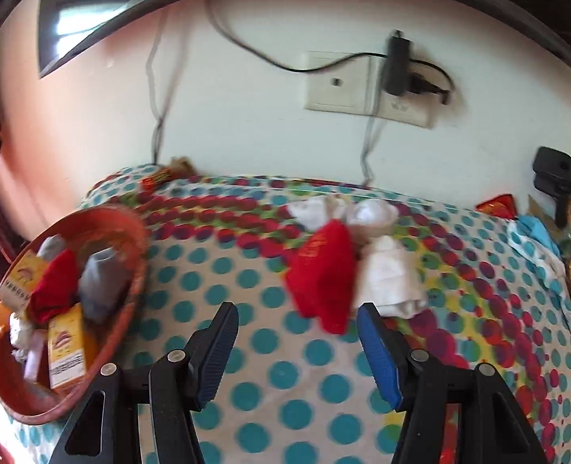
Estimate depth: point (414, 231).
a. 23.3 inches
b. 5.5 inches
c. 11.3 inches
c.

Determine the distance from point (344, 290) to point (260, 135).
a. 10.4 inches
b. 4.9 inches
a.

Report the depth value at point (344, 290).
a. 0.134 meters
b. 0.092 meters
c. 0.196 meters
c.

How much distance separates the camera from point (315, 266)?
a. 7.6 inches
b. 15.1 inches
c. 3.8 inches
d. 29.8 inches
a.

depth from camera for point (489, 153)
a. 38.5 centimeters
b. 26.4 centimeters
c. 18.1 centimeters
b.

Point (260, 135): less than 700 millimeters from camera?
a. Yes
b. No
a.

